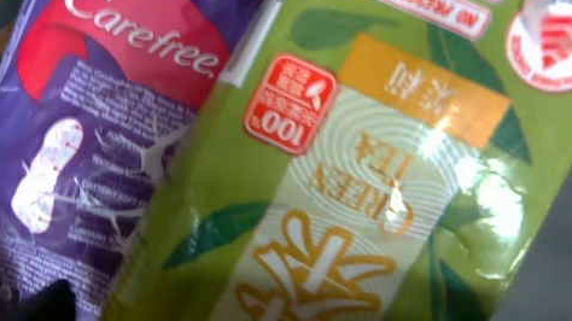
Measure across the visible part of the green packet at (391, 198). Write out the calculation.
Real span ≈ 5.7 cm
Edge pixels: (209, 100), (517, 267)
Span in the image = √((517 - 209)² + (267 - 100)²) = 350 px
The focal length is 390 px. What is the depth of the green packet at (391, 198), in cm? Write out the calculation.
Depth = focal length · real span / span in the image = 390 · 5.7 / 350 = 6.4 cm
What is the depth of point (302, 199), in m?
0.06
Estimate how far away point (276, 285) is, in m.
0.06
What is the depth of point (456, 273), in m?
0.06
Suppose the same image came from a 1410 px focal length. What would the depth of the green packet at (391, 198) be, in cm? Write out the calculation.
Depth = focal length · real span / span in the image = 1410 · 5.7 / 350 = 23.0 cm
